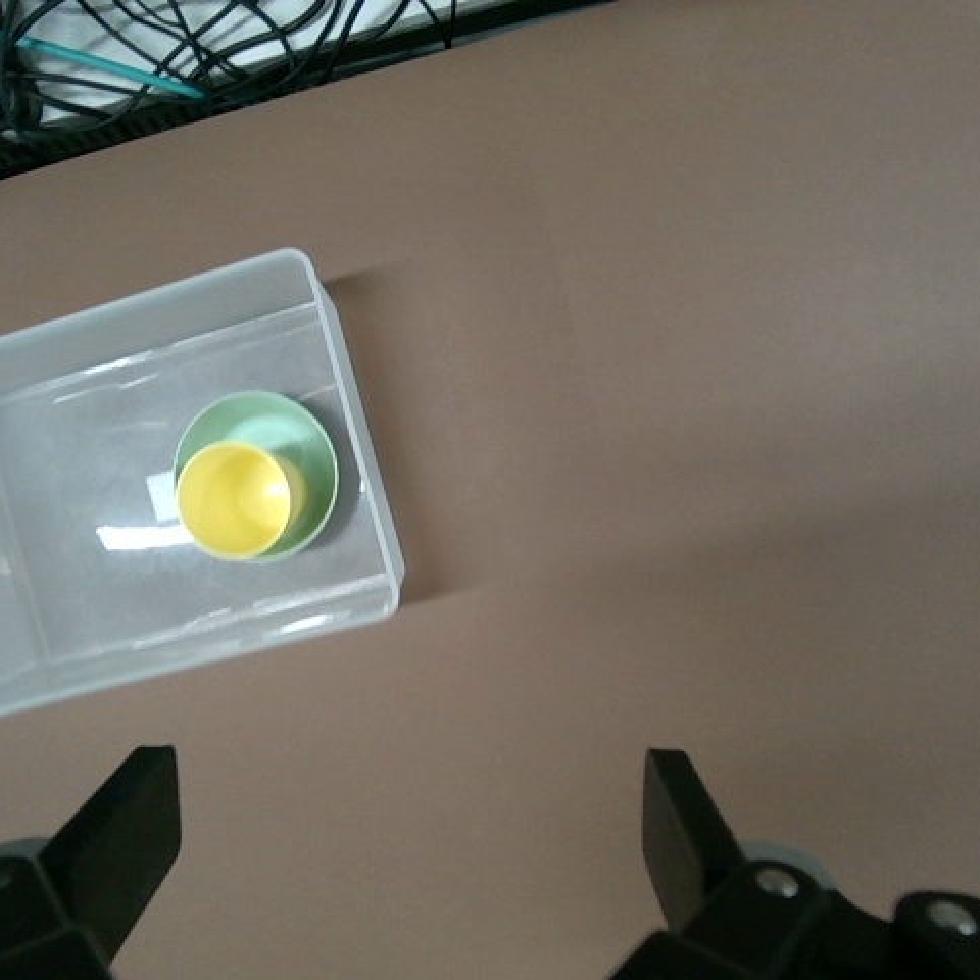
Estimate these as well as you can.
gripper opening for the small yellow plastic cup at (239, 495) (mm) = 81
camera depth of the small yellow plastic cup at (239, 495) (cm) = 54.4
